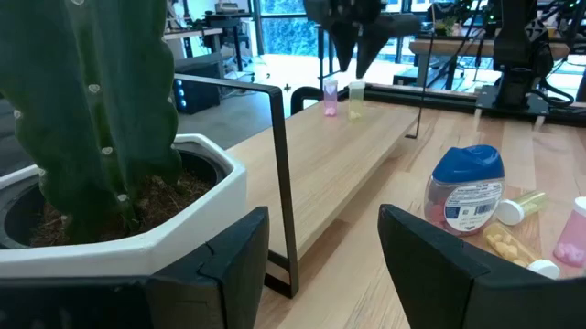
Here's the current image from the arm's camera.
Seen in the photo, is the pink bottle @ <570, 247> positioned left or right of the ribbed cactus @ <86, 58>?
right
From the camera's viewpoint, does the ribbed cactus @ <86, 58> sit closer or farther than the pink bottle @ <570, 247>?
closer
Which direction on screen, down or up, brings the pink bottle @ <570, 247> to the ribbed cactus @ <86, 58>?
up
